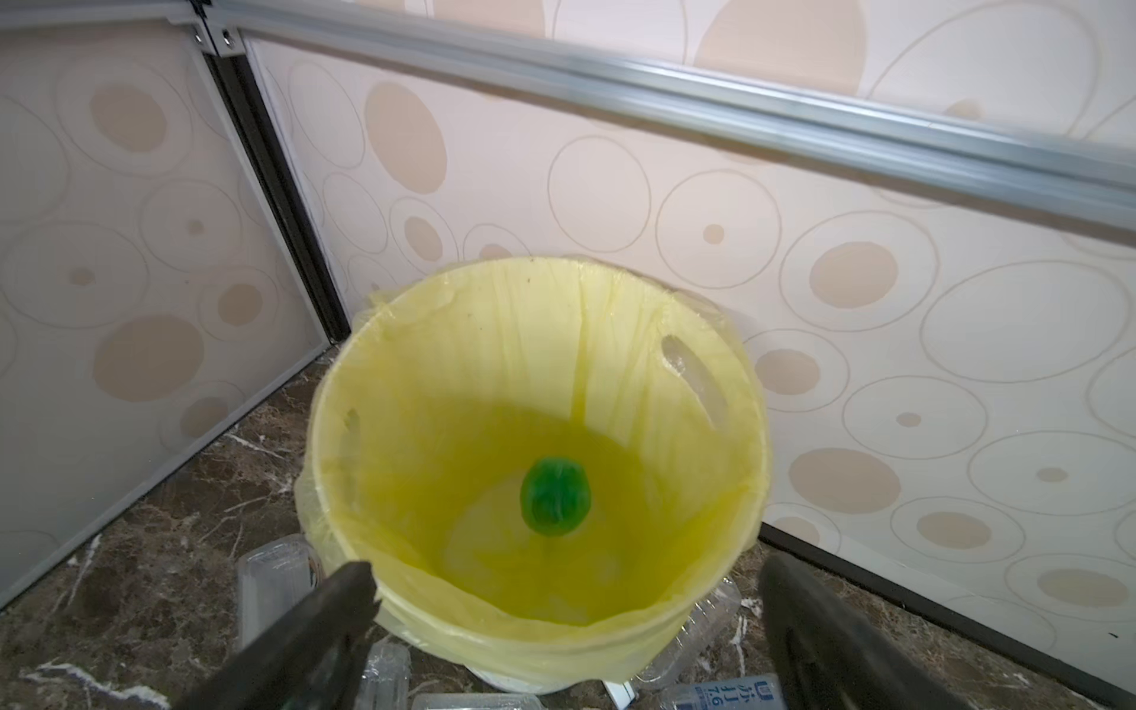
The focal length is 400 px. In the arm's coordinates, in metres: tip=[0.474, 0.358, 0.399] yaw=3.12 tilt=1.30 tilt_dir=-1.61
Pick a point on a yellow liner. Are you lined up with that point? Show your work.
Yellow liner: pixel (491, 320)
Where the gripper would land if lowered straight down: (548, 671)
Error right in the picture ≈ -0.056 m
Error up in the picture ≈ 0.247 m
Picture right, in the arm's axes = (cos(yaw), sin(yaw)) = (cos(3.12), sin(3.12)) = (-1.000, 0.022)
Picture up, in the arm's axes = (-sin(yaw), cos(yaw)) = (-0.022, -1.000)
Move = error right · picture right + error up · picture up = -0.056 · (-1.000, 0.022) + 0.247 · (-0.022, -1.000) = (0.051, -0.248) m
Target = tip + move = (0.474, 0.358) + (0.051, -0.248) = (0.525, 0.110) m
Length of the move = √(0.051² + (-0.248)²) = 0.253 m
Lined up (within 0.02 m)? 0.253 ≥ 0.02, so no
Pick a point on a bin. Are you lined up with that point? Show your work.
Bin: pixel (747, 431)
Where the gripper would land if lowered straight down: (548, 671)
Error right in the picture ≈ 0.120 m
Error up in the picture ≈ 0.114 m
Picture right, in the arm's axes = (cos(yaw), sin(yaw)) = (cos(3.12), sin(3.12)) = (-1.000, 0.022)
Picture up, in the arm's axes = (-sin(yaw), cos(yaw)) = (-0.022, -1.000)
Move = error right · picture right + error up · picture up = 0.120 · (-1.000, 0.022) + 0.114 · (-0.022, -1.000) = (-0.123, -0.111) m
Target = tip + move = (0.474, 0.358) + (-0.123, -0.111) = (0.351, 0.247) m
Length of the move = √((-0.123)² + (-0.111)²) = 0.166 m
Lined up (within 0.02 m)? 0.166 ≥ 0.02, so no
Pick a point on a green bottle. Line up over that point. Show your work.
Green bottle: pixel (557, 494)
Where the gripper would land if lowered straight down: (548, 671)
Error right in the picture ≈ 0.012 m
Error up in the picture ≈ 0.180 m
Picture right, in the arm's axes = (cos(yaw), sin(yaw)) = (cos(3.12), sin(3.12)) = (-1.000, 0.022)
Picture up, in the arm's axes = (-sin(yaw), cos(yaw)) = (-0.022, -1.000)
Move = error right · picture right + error up · picture up = 0.012 · (-1.000, 0.022) + 0.180 · (-0.022, -1.000) = (-0.016, -0.180) m
Target = tip + move = (0.474, 0.358) + (-0.016, -0.180) = (0.458, 0.178) m
Length of the move = √((-0.016)² + (-0.180)²) = 0.181 m
Lined up before the move (within 0.02 m)? 0.181 ≥ 0.02, so no
